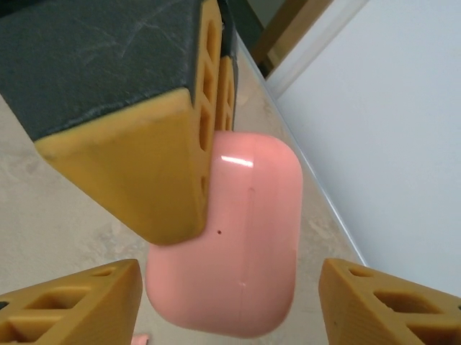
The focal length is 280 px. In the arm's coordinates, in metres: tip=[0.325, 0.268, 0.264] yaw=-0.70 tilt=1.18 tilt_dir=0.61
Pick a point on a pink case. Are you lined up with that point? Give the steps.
Pink case: pixel (225, 282)
Going straight down, the gripper lands at: (230, 272)
Error right in the picture: about -0.008 m
Error up in the picture: about -0.007 m
Picture right, in the arm's axes = (cos(yaw), sin(yaw)) = (cos(-0.70), sin(-0.70)) = (0.765, -0.644)
Picture up, in the arm's axes = (-sin(yaw), cos(yaw)) = (0.644, 0.765)
Move = error right * picture right + error up * picture up = -0.008 * (0.765, -0.644) + (-0.007) * (0.644, 0.765) = (-0.011, 0.000) m
Goal = tip + move = (0.325, 0.268) + (-0.011, 0.000) = (0.314, 0.268) m
Distance to move = sqrt((-0.011)^2 + 0.000^2) = 0.011 m
Lined up (within 0.02 m)? 0.011 < 0.02, so yes
